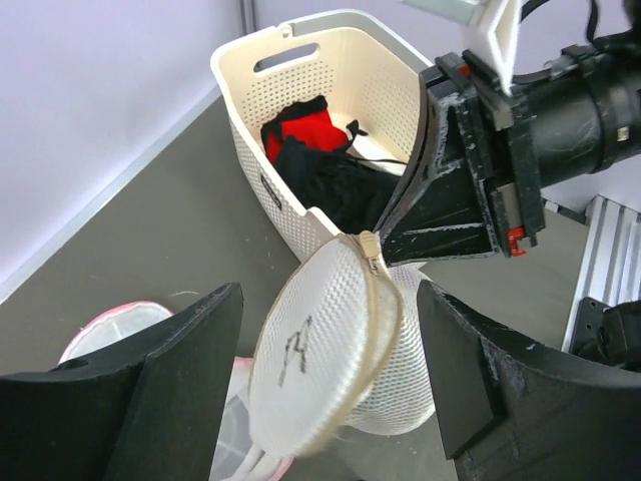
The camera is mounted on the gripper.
Q: Looking at this photo, what's the depth of the spot at (347, 262)? I need it in m. Use a full sentence.
A: The z-distance from the camera to the spot at (347, 262) is 0.239 m.
Q: From where this photo was taken, how far away is the spot at (613, 253)? I need it in m. Use a full sentence.
A: The spot at (613, 253) appears at a camera distance of 0.635 m.
Q: Please determine whether the spot at (365, 176) is closer to the camera than the spot at (196, 154). Answer yes or no.
A: yes
Q: So how far away from us is the spot at (521, 464) in this picture? I need it in m. Use a full sentence.
A: The depth of the spot at (521, 464) is 0.071 m.
Q: Can you tell how far the spot at (311, 20) is from the camera? I need it in m. Use a full sentence.
A: The spot at (311, 20) appears at a camera distance of 0.575 m.
Q: What is the Euclidean distance between the spot at (201, 110) and the spot at (311, 20)? I need it in m. Use a full sentence.
A: The distance of the spot at (201, 110) from the spot at (311, 20) is about 0.277 m.
Q: How far is the spot at (613, 253) to the spot at (521, 464)? I need it in m. Use a full sentence.
A: The actual distance between the spot at (613, 253) and the spot at (521, 464) is close to 0.713 m.
Q: Tell me the distance from the viewpoint to the spot at (201, 110). I need it in m. Use a full sentence.
A: The estimated depth of the spot at (201, 110) from the camera is 0.733 m.
